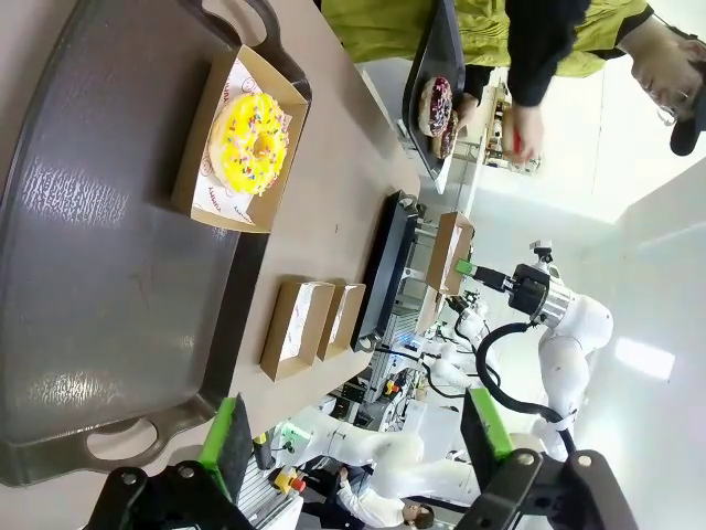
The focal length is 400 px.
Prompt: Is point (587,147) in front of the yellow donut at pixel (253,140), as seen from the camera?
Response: nope

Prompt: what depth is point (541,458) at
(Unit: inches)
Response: Depth: 4 inches.

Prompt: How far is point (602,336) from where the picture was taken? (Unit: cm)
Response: 65 centimetres or so.

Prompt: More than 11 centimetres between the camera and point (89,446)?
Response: yep

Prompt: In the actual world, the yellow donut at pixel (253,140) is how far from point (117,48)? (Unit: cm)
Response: About 14 centimetres, straight-line.

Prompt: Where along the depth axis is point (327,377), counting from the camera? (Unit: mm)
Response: Somewhere near 835 millimetres.

